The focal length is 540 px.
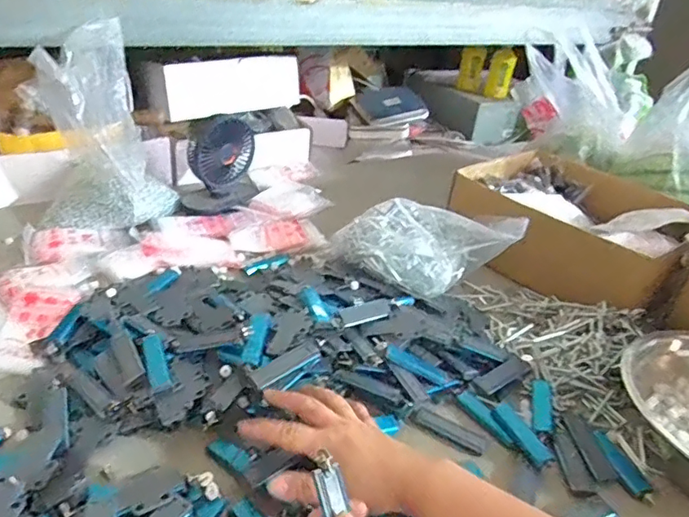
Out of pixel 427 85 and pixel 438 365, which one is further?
pixel 427 85

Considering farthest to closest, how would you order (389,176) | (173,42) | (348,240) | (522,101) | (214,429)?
(389,176), (522,101), (173,42), (348,240), (214,429)

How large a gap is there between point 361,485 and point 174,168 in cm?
75.6

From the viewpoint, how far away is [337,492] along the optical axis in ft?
1.280

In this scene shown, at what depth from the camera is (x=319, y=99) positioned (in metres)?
1.374

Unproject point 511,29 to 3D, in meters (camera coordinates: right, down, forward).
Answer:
(0.357, -0.491, 1.180)

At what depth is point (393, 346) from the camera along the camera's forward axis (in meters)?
0.615

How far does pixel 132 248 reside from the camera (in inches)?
29.28

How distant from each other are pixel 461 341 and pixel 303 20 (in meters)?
0.655

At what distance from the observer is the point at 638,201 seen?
915 millimetres

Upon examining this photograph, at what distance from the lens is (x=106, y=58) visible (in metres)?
0.747

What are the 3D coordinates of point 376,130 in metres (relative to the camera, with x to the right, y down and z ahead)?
(0.075, -0.307, 1.297)

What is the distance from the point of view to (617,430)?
23.46 inches

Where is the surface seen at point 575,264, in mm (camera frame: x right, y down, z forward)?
(316, 9, 759)

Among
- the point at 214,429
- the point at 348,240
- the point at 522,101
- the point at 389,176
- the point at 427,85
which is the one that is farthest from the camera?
the point at 427,85

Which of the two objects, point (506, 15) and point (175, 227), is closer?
point (175, 227)

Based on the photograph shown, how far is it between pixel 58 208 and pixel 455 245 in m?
0.603

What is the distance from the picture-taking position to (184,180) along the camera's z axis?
40.70 inches

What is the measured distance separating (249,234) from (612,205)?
622mm

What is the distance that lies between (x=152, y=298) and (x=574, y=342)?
521 mm

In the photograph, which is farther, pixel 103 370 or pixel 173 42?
pixel 173 42

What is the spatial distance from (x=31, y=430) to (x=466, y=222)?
1.913ft

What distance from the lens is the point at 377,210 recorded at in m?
0.811
